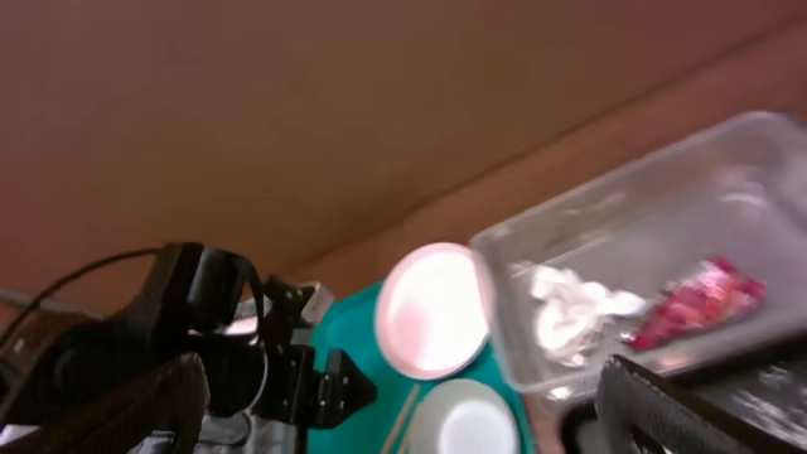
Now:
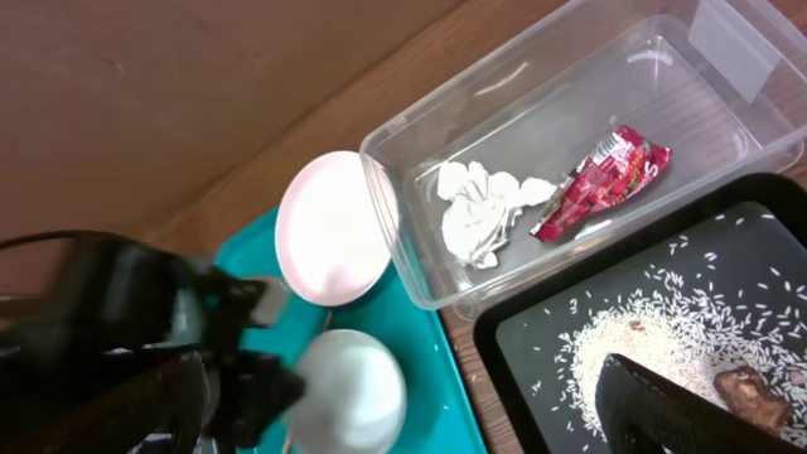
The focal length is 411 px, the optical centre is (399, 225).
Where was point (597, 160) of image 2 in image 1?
[688, 283]
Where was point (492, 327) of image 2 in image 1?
[572, 427]
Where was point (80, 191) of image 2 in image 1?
[229, 244]
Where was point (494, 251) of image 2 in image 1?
[581, 353]
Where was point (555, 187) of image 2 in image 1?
[645, 302]
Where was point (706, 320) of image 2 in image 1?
out of view
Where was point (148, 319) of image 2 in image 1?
moved
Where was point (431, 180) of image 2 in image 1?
[526, 280]
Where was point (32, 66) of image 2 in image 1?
[238, 152]
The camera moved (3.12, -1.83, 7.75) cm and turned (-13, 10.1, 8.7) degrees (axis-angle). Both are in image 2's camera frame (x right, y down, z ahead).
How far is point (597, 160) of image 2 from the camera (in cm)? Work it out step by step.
Match in image 1: (688, 283)
Lens distortion: small
Corrected for the turn = (688, 283) rotated by (13, -10.1, -8.7) degrees = (590, 153)
Disparity in x = 590 − 597 = -7 px, too small to triangulate
Depth by eye ≈ 37.6 cm
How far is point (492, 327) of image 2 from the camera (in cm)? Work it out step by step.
Match in image 1: (572, 427)
Lens distortion: small
Corrected for the turn = (572, 427) rotated by (13, -10.1, -8.7) degrees = (501, 294)
Disparity in y = 294 − 327 = -33 px
Pixels from centre = 294 − 225 = 69 px
Depth = (focal length × move down − pixels from centre × move ahead) ÷ disparity = (411 × (-1.83) − 69 × 7.75) ÷ (-33) = (-752.13 − 534.75) ÷ (-33) = -1286.88 ÷ (-33) = 39.0 cm
